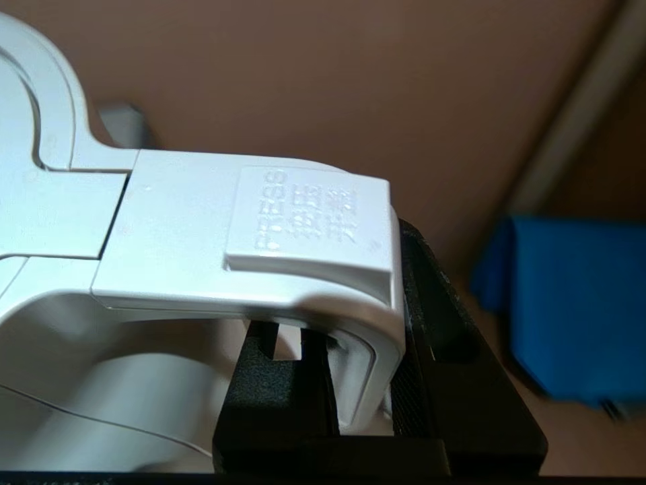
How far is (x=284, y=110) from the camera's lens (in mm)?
441

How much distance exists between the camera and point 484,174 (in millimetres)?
579

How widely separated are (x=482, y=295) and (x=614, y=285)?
6.58 inches

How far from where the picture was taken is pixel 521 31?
1.345 feet

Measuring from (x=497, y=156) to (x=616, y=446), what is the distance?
399 mm

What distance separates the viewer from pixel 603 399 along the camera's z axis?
0.560 m

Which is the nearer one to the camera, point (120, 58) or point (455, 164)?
point (120, 58)

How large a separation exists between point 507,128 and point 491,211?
17.0 cm

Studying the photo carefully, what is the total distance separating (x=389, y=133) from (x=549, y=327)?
0.316 metres

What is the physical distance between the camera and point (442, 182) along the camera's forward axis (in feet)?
1.894

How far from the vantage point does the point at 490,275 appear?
62.8 centimetres

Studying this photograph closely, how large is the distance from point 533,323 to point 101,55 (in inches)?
21.61

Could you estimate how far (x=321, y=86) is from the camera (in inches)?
16.68

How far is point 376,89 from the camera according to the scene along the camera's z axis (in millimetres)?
435

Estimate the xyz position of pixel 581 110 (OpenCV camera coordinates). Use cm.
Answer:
(29.5, -15.0, 49.6)

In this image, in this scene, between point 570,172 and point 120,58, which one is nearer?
point 120,58

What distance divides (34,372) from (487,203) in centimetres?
62.8

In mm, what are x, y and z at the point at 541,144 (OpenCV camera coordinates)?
(273, -123, 545)

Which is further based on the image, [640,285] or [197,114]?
[640,285]

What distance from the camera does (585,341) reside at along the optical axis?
0.549m

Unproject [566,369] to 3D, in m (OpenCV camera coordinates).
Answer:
(0.306, 0.159, 0.544)
